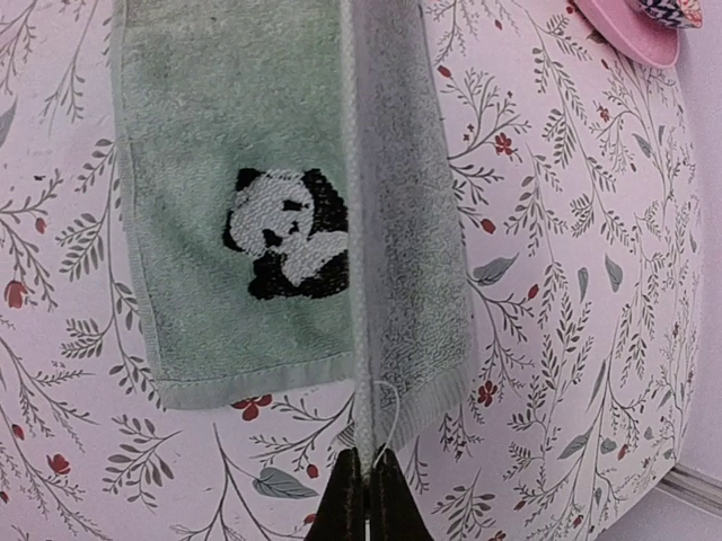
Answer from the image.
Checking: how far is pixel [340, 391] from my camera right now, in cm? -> 17.0 centimetres
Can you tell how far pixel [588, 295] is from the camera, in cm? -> 22.5 centimetres
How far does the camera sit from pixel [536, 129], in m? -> 0.203 metres
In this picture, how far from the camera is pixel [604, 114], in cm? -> 22.8 centimetres
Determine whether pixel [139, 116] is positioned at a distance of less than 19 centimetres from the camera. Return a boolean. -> true
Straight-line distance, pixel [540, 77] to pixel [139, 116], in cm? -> 22.4 centimetres
